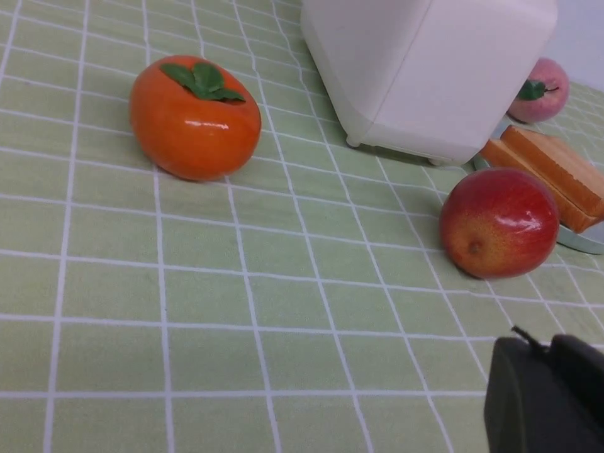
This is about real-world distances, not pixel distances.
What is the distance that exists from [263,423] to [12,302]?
13.1cm

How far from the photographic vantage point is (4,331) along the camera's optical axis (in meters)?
0.258

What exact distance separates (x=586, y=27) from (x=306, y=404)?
84.5 centimetres

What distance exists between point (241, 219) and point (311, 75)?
0.248 m

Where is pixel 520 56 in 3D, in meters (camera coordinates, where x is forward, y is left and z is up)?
(0.413, -0.159, 0.124)

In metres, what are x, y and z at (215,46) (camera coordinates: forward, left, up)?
(0.529, 0.079, 0.166)

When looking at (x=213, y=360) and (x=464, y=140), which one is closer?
(x=213, y=360)

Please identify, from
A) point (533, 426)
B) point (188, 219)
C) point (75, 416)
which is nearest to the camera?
point (533, 426)

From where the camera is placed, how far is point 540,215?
36.1 centimetres

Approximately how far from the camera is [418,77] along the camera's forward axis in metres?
0.414

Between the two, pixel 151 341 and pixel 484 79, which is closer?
pixel 151 341

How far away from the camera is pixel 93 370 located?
26.1cm

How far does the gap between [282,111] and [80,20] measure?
0.589 ft

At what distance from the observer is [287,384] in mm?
296

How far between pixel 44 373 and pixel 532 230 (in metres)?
0.287

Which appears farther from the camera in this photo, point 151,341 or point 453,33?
point 453,33

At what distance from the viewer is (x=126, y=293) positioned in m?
0.299

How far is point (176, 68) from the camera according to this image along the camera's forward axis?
13.12 inches

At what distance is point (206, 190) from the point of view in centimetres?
38.4

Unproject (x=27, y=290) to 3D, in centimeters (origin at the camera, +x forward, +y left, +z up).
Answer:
(27.8, 13.1, -3.1)

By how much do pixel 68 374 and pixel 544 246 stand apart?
0.944 feet

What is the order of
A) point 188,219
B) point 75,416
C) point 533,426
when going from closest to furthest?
point 533,426 → point 75,416 → point 188,219

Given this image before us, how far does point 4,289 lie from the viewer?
273 mm
